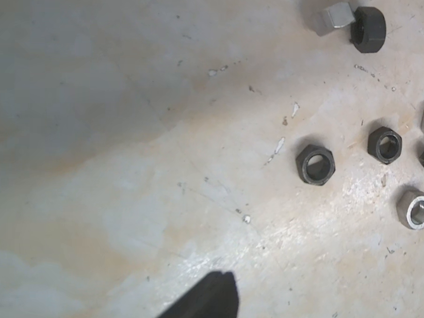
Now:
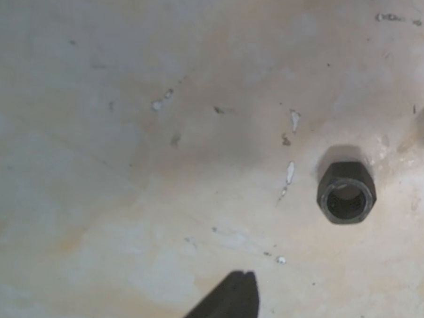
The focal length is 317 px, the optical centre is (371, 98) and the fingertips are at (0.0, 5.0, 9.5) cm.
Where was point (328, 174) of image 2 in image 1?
[306, 150]
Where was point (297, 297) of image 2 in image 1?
[246, 261]
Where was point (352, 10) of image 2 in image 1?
[344, 57]
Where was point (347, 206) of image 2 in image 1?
[317, 169]
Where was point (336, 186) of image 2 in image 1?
[314, 153]
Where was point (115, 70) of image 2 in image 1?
[195, 42]
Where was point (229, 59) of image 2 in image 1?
[270, 60]
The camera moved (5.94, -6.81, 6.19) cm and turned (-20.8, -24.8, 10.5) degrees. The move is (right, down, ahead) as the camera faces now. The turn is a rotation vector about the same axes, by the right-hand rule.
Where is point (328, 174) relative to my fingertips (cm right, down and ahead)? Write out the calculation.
In image 1: (306, 150)
Lens distortion: small
Corrected for the turn = (306, 150) rotated by (20.8, 24.8, -10.5) degrees = (446, 30)
Disparity in y = 30 - 174 = -144 px
Pixels from centre = 30 - 98 = -68 px
Depth = (focal length · move down - pixels from centre · move ahead) / disparity = (317 · (-6.81) - (-68) · 6.19) / (-144) = (-2158.77 - (-420.92)) / (-144) = -1737.85 / (-144) = 12.1 cm
Right of the camera ≈ -1.6 cm
Down from the camera ≈ 2.7 cm
From the fingertips = (right, down, depth) - fingertips = (-1.6, 2.7, 12.1) - (0.0, 5.0, 9.5) = (-1.6, -2.3, 2.6) cm
If I closed now, would that point be between the fingertips? no
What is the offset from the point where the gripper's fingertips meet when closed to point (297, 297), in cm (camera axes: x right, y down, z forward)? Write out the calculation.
In image 1: (246, 261)
Lens distortion: small
Corrected for the turn = (246, 261) rotated by (20.8, 24.8, -10.5) degrees = (412, 133)
Disparity in y = 133 - 297 = -164 px
Pixels from centre = 133 - 98 = 35 px
Depth = (focal length · move down - pixels from centre · move ahead) / disparity = (317 · (-6.81) - 35 · 6.19) / (-164) = (-2158.77 - 216.65) / (-164) = -2375.42 / (-164) = 14.5 cm
Right of the camera ≈ -3.4 cm
Down from the camera ≈ 8.5 cm
From the fingertips = (right, down, depth) - fingertips = (-3.4, 8.5, 14.5) - (0.0, 5.0, 9.5) = (-3.4, 3.5, 5.0) cm
If I closed now, would that point be between the fingertips? no
